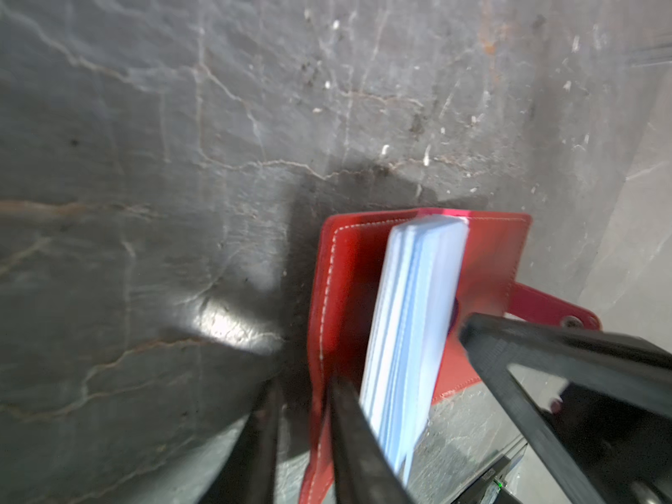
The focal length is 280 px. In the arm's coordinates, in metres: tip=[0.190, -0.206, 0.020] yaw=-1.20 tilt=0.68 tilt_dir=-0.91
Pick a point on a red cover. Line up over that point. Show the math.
Red cover: at (353, 244)
Going straight down, the gripper lands at: (285, 382)
Offset right in the image ≈ 0.019 m
Offset up in the image ≈ 0.048 m
Image right, in the arm's axes = (cos(yaw), sin(yaw)) = (cos(-1.20), sin(-1.20)) = (0.362, -0.932)
Image up, in the arm's axes = (-sin(yaw), cos(yaw)) = (0.932, 0.362)
Move = offset right * image right + offset up * image up = 0.019 * (0.362, -0.932) + 0.048 * (0.932, 0.362) = (0.052, 0.000) m
Target = tip + move = (0.190, -0.206) + (0.052, 0.000) = (0.242, -0.206) m
Distance to move = sqrt(0.052^2 + 0.000^2) = 0.052 m
Lined up before the move (within 0.02 m)? 0.052 >= 0.02, so no
